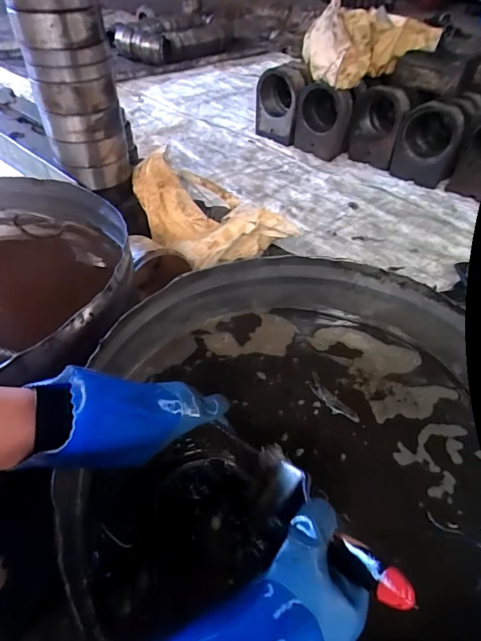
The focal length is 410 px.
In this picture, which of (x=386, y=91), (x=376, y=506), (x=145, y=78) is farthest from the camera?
(x=145, y=78)

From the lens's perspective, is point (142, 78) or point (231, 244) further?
point (142, 78)

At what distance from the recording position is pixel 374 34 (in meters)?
1.41

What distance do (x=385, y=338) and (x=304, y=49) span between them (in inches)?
49.03

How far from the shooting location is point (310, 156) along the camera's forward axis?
1.56 metres

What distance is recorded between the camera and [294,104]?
1.47m

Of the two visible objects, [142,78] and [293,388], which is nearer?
[293,388]

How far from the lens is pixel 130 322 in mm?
529

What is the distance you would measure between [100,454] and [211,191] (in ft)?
3.14

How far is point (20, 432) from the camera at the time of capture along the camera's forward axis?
298 millimetres

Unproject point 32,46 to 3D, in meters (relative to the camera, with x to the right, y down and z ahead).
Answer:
(-0.402, -0.530, 0.802)

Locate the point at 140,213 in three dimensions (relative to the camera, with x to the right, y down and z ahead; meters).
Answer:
(-0.278, -0.297, 1.149)

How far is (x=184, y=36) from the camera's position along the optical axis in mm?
2031

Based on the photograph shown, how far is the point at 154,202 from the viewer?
1.03 metres

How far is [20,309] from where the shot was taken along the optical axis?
0.90 meters

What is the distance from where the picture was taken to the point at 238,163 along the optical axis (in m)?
1.47

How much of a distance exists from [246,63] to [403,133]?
43.25 inches

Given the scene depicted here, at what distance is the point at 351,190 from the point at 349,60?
41.2cm

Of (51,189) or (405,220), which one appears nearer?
(51,189)

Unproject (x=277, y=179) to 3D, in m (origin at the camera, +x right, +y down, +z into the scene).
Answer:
(0.128, -0.488, 1.435)

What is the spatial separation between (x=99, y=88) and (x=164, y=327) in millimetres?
597

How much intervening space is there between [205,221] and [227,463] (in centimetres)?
73.1

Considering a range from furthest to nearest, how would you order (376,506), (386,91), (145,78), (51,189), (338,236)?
(145,78) → (386,91) → (338,236) → (51,189) → (376,506)
